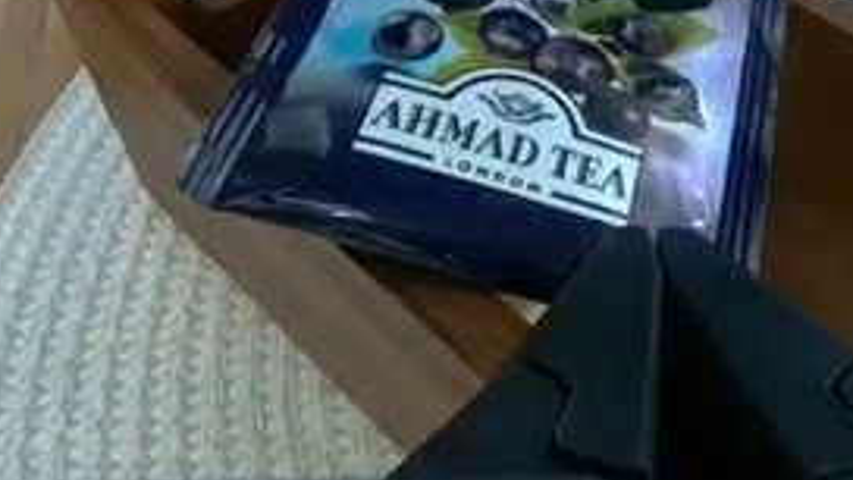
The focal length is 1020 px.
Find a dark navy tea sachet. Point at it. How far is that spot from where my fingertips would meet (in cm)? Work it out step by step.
Where the fingertips would meet: pixel (671, 266), depth ≈ 10.9 cm
Dark navy tea sachet: pixel (478, 111), depth ≈ 12.5 cm
Ahead = object depth - fingertip depth = 12.5 - 10.9 = 1.6 cm
Right of the fingertips ≈ -2.2 cm
Down from the fingertips ≈ -1.6 cm
Total distance = sqrt(ahead^2 + right^2 + down^2) = sqrt(1.6^2 + (-2.2)^2 + (-1.6)^2) = 3.2 cm
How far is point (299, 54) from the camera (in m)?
0.127
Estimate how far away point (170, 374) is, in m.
0.161
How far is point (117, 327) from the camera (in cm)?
16.6
